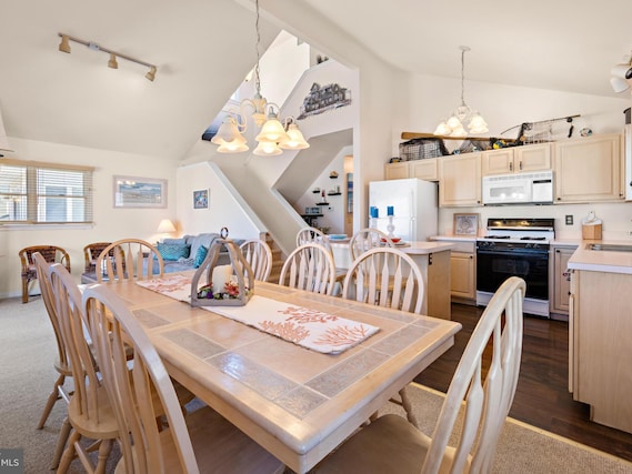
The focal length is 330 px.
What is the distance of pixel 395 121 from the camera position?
5316 mm

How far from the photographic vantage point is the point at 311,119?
5.54 metres

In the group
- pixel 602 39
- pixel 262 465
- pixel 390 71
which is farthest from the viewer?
pixel 390 71

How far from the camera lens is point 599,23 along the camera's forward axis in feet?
7.54

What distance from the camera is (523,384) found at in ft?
7.51

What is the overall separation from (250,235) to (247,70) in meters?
2.86

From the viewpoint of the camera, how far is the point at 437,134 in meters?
3.86

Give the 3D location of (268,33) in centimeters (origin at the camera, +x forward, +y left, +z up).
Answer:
(510, 76, 320)

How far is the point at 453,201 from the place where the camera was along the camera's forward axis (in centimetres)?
455

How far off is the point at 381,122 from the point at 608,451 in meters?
4.45

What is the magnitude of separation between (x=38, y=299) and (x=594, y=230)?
23.7 ft

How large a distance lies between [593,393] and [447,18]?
9.97 feet

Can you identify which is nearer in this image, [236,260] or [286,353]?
[286,353]

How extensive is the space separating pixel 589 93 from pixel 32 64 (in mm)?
6601

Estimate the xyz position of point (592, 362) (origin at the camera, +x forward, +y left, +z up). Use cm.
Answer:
(186, -152, -69)

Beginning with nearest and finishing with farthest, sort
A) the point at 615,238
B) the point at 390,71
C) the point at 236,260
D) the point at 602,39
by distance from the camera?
the point at 236,260 → the point at 602,39 → the point at 615,238 → the point at 390,71

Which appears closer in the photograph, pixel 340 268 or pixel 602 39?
pixel 602 39

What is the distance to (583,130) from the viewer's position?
12.5 feet

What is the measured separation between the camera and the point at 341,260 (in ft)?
13.4

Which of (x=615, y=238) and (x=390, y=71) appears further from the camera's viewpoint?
(x=390, y=71)

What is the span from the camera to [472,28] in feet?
9.80

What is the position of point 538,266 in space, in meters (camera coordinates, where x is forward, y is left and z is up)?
(3.75, -2.47, -0.33)

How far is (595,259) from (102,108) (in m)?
6.05
